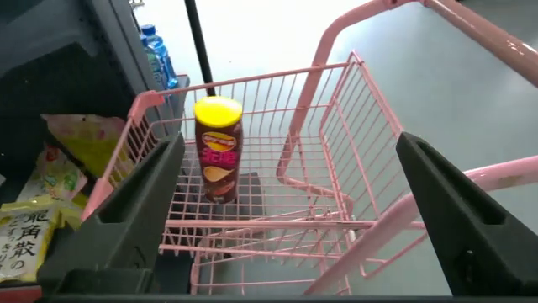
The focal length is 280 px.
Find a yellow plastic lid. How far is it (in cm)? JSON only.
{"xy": [217, 109], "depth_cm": 35.3}
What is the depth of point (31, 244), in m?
0.482
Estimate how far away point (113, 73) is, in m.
0.463
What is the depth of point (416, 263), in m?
0.883
